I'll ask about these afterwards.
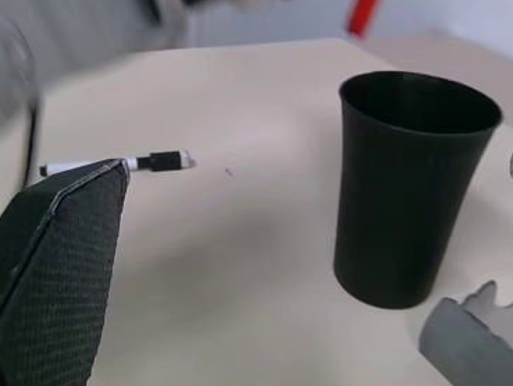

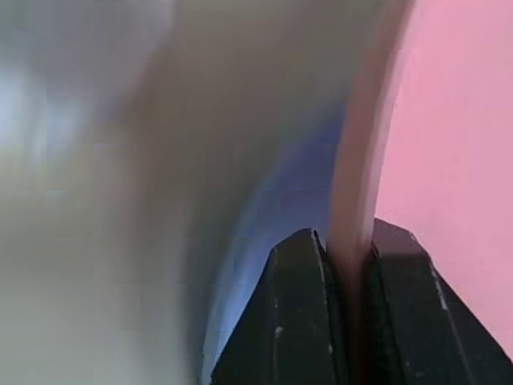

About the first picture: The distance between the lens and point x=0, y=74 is 6.9 inches.
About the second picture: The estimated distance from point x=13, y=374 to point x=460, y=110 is 5.0 inches.
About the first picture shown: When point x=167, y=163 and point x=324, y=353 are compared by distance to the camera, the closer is point x=324, y=353.
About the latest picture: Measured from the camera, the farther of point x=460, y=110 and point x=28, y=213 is point x=28, y=213.
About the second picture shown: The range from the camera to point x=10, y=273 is 5.8 inches.
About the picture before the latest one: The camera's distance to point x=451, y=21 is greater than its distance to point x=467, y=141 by 21.0 inches.
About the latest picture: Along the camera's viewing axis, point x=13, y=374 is 5.8 inches out.
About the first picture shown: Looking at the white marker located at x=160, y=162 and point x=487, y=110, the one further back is the white marker located at x=160, y=162.
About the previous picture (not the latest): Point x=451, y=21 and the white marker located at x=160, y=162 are 21.9 inches apart.
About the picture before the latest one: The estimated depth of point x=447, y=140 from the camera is 9.3 inches.
